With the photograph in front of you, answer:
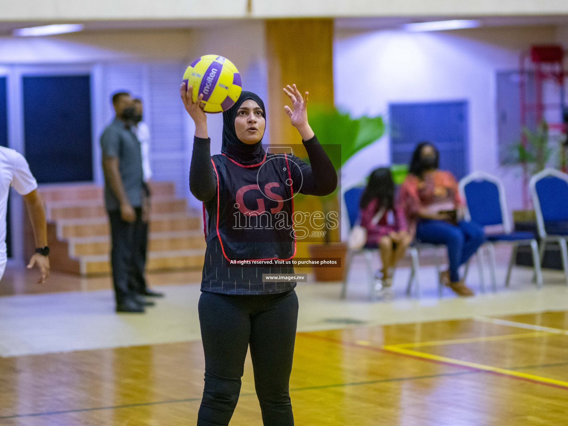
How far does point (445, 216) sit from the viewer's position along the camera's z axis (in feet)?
49.2

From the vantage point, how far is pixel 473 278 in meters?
17.5

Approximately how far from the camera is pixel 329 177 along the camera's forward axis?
5.47 metres

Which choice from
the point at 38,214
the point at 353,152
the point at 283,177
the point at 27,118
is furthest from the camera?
the point at 27,118

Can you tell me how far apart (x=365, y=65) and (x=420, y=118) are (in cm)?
125

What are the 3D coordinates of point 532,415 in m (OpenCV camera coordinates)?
(1.17, 0.96, 7.50)

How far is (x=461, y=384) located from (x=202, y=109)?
12.8 feet

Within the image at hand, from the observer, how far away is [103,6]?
52.6ft

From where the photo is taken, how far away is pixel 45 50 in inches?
873

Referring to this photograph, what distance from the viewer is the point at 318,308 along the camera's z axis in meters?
14.2

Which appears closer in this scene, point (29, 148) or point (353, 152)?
point (353, 152)

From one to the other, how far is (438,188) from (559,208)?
212 cm

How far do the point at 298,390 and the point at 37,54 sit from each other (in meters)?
14.3

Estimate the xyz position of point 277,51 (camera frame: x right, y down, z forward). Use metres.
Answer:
(-0.08, -1.87, 18.44)

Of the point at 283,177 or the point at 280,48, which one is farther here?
the point at 280,48

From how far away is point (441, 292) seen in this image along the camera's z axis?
15118 mm

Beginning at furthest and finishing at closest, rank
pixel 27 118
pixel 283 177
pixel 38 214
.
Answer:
pixel 27 118 > pixel 38 214 > pixel 283 177

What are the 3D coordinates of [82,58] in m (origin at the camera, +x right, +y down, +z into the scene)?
(-2.84, -2.19, 22.44)

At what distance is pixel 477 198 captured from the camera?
16235mm

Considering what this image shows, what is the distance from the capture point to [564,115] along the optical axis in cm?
1756

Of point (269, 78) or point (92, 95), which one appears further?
point (92, 95)

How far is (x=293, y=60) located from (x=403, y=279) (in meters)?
2.91

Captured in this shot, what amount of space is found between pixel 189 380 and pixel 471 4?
372 inches
